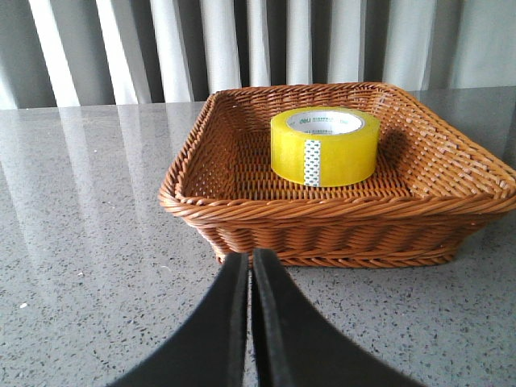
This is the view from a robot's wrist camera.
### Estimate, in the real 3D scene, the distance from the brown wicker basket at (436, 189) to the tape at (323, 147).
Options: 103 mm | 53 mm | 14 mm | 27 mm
103 mm

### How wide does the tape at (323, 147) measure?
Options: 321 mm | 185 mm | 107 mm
107 mm

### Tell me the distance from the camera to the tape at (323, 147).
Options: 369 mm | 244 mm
369 mm

